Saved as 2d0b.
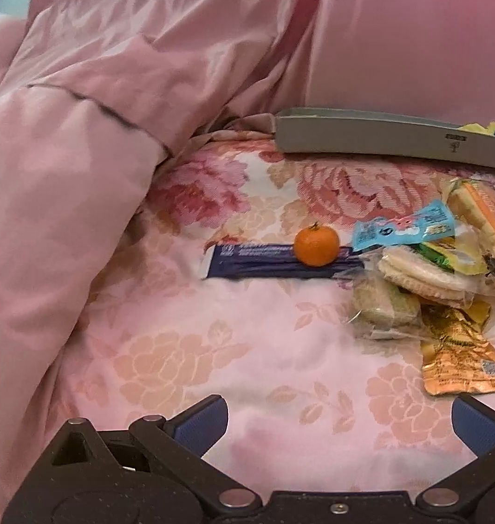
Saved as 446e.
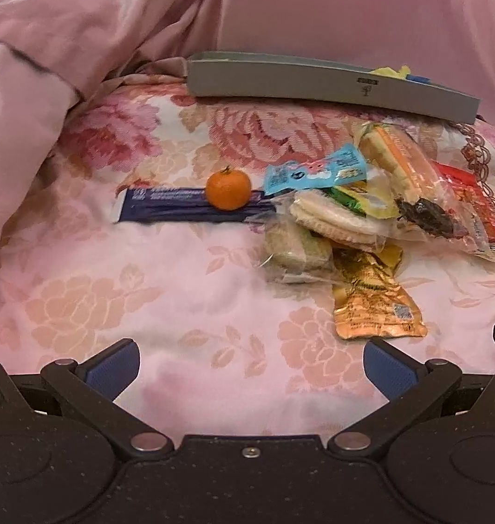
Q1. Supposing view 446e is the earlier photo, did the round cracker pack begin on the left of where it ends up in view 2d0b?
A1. Yes

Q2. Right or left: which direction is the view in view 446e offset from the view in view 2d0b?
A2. Right

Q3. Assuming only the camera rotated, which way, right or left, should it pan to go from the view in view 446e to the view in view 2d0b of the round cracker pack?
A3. Left

